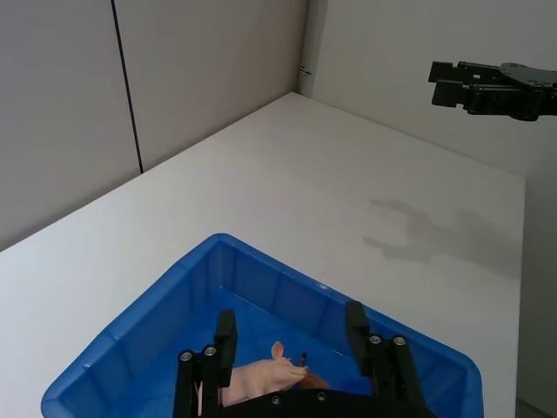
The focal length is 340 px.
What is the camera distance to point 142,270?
1.192 feet

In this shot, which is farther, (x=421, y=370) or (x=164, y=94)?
(x=164, y=94)

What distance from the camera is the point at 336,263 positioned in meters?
0.407

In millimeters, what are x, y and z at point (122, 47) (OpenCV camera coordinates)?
(-178, -177, 384)

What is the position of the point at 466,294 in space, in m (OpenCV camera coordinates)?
(0.216, 0.105, 0.394)

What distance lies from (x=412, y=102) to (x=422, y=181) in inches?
7.35

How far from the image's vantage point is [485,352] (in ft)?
1.117

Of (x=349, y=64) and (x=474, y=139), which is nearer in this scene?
(x=474, y=139)

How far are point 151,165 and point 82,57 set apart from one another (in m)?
0.184

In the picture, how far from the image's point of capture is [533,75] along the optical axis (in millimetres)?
279

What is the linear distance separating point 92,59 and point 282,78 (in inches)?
17.37

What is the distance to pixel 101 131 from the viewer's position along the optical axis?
40.6cm

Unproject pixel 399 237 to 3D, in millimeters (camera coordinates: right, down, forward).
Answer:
(158, 44, 454)

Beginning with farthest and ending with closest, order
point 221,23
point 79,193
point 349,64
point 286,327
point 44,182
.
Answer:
point 349,64
point 221,23
point 79,193
point 44,182
point 286,327

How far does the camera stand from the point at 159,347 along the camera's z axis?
0.935 feet

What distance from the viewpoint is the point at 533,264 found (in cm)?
67.5

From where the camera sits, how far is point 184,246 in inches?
15.66

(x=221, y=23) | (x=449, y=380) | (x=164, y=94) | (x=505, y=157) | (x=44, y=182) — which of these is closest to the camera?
(x=449, y=380)

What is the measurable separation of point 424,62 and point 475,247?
0.353 meters

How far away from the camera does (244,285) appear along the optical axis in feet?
1.080

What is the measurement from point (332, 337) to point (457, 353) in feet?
0.329

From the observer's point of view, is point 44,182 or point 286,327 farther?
point 44,182
